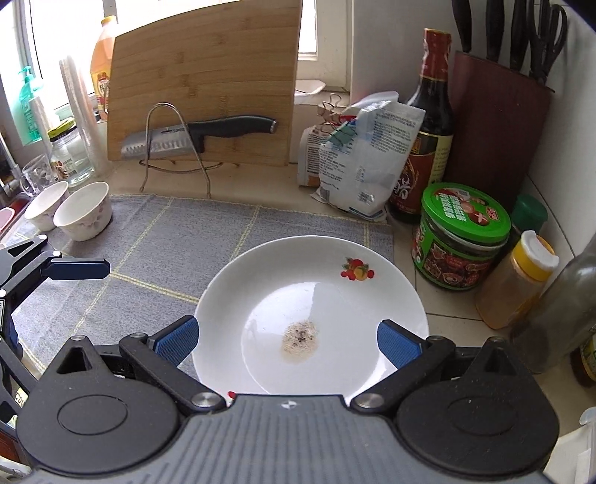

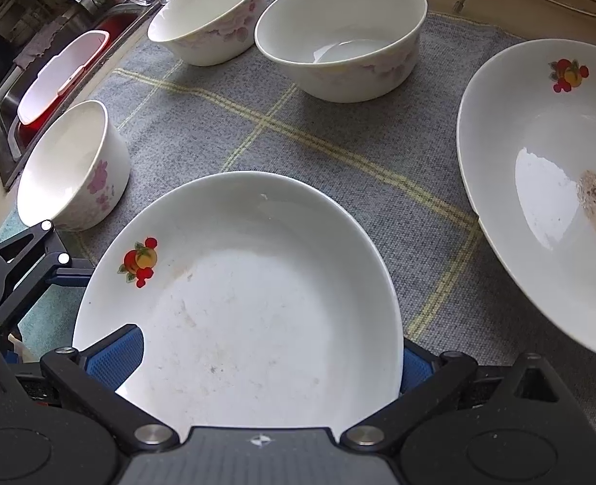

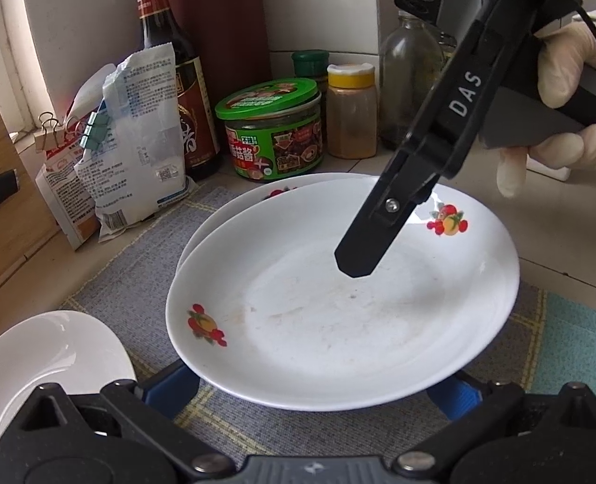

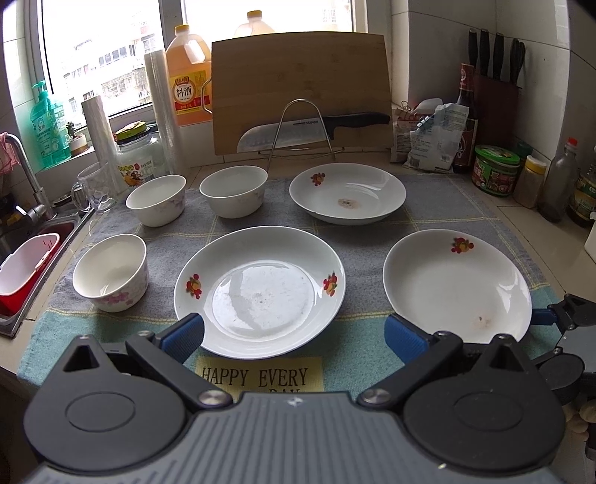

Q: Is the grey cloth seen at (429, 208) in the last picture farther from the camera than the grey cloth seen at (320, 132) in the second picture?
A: yes
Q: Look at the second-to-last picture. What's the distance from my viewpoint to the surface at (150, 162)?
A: 29.3 cm
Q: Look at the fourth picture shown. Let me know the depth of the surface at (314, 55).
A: 43.9 cm
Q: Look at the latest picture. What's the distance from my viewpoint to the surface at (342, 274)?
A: 27.3 cm
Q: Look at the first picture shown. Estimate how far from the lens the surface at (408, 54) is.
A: 26.8 cm
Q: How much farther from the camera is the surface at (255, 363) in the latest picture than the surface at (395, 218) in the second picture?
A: 6.3 cm
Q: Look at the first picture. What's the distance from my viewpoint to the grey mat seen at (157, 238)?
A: 33.9 cm
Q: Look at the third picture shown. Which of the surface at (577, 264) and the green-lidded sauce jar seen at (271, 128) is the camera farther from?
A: the green-lidded sauce jar seen at (271, 128)
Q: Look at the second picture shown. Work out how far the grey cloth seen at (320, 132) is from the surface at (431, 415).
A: 18.2 cm
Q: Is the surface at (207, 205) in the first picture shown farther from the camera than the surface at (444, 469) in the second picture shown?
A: yes
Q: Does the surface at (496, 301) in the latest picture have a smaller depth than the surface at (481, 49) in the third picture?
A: no
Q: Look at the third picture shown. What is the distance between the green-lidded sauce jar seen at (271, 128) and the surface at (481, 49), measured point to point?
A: 22.1 cm
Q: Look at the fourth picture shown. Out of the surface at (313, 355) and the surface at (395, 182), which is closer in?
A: the surface at (313, 355)
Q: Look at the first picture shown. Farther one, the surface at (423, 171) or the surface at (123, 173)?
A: the surface at (123, 173)
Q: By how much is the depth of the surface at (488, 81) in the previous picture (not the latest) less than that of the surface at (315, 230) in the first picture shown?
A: 23.4 cm
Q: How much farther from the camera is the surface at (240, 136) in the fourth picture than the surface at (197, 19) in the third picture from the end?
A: 20.4 cm
